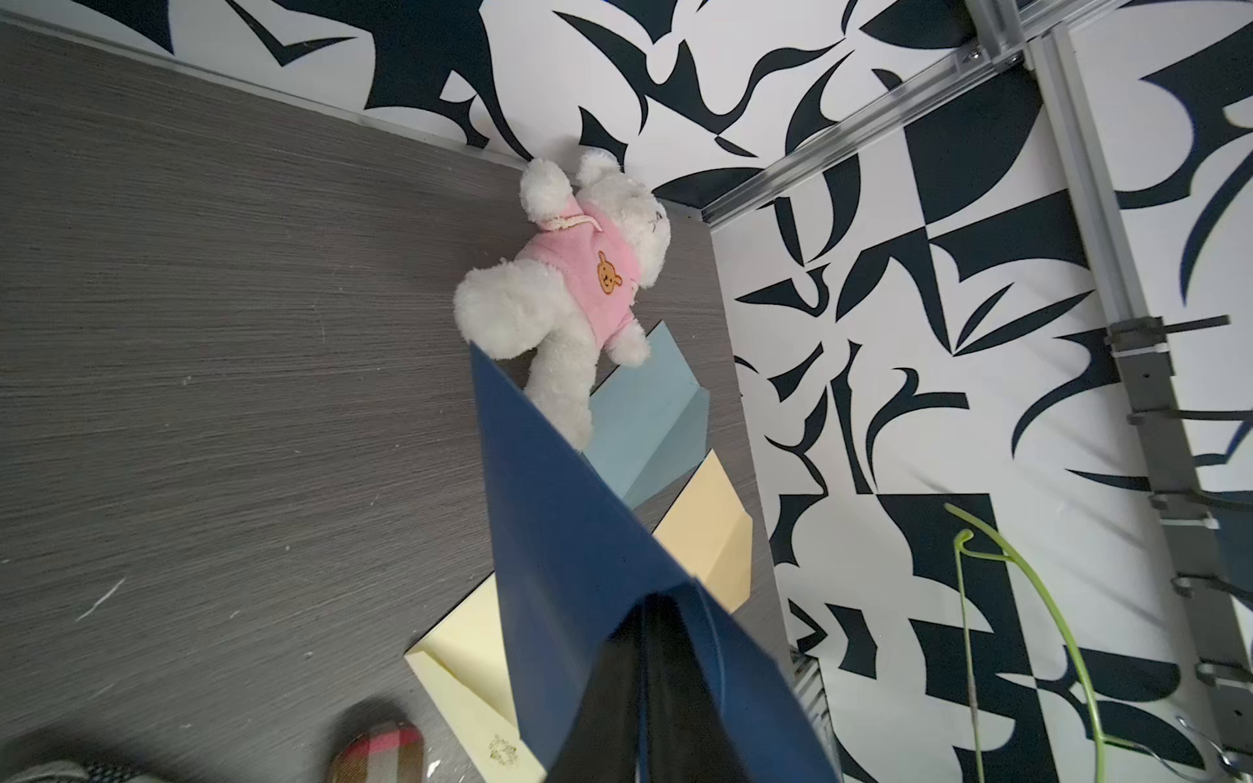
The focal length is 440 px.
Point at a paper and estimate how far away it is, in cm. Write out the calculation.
Pixel: (650, 403)
Opposite edges: (612, 373), (684, 473)
Size in the image = sqrt((684 - 612)^2 + (473 - 373)^2) = 123 px
Actual size: about 14.9 cm
Distance from the camera = focal length * actual size / size in the image = 440 * 14.9 / 123 = 53.3 cm
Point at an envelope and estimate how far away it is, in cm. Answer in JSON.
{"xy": [454, 659], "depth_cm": 36.6}
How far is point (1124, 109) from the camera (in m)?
0.44
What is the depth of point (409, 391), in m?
0.38
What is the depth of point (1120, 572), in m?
0.47
